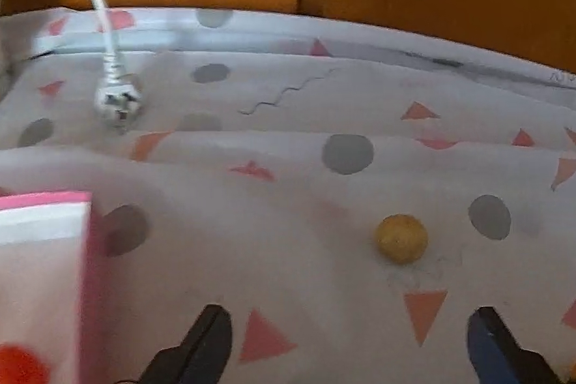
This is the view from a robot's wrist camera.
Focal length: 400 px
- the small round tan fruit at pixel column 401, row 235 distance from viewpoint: 20.1 centimeters
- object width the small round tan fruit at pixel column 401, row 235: 2.7 centimeters
